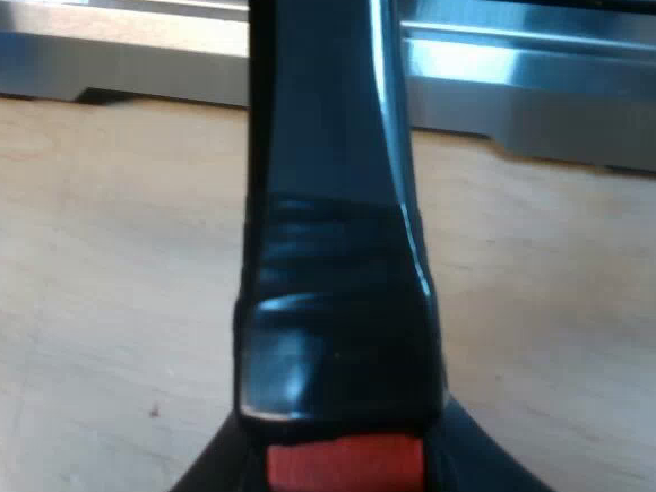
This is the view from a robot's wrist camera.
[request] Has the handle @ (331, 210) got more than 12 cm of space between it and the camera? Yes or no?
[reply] No.
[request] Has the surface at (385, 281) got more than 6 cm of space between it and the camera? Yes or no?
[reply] Yes.
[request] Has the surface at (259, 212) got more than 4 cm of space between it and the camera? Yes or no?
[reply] Yes.
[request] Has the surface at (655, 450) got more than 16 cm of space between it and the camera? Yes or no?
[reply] Yes.
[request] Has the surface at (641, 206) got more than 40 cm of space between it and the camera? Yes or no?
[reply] No.
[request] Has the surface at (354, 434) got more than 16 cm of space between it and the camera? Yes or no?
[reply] No.
